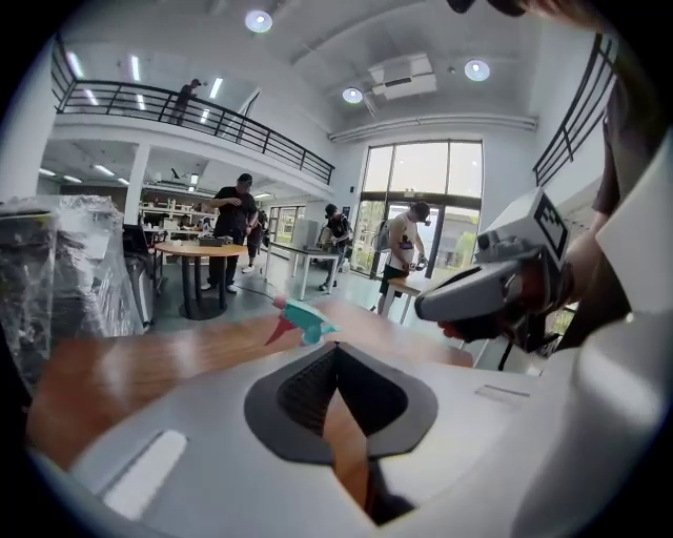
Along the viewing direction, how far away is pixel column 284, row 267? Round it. ~14 ft
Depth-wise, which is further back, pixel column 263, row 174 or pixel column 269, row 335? pixel column 263, row 174
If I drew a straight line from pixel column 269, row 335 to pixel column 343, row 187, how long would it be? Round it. ~17 ft
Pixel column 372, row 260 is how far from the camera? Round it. ~16 ft
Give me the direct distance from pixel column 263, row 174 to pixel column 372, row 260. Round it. ~12 ft
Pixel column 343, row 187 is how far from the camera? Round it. ~16 ft
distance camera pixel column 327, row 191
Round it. ~16 ft
